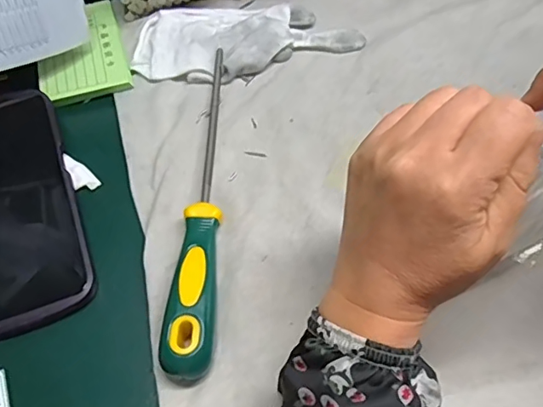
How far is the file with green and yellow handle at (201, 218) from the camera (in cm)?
34.3
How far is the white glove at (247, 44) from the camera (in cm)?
42.3
